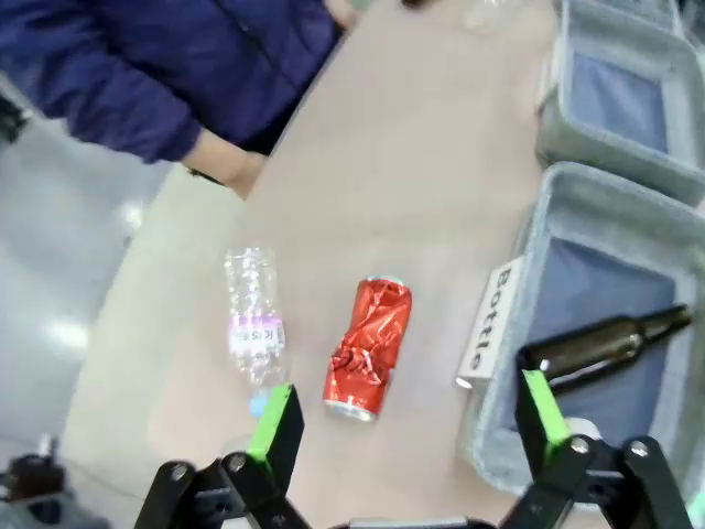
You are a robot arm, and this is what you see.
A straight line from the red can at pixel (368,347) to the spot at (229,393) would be 16.9 centimetres long.
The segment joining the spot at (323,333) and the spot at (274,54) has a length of 40.6 centimetres.
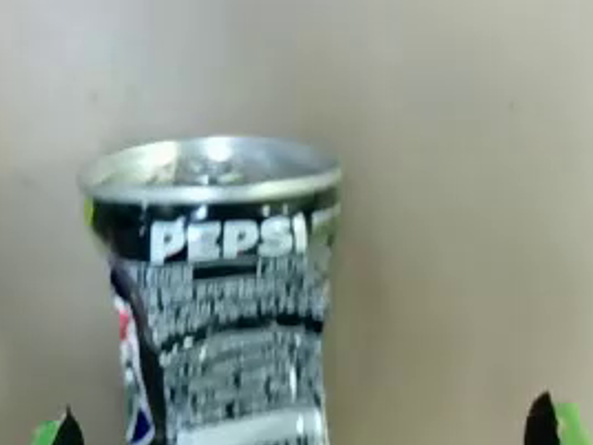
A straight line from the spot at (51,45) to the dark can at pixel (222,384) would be 8.1 centimetres long.
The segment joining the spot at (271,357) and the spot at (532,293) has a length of 7.8 centimetres.
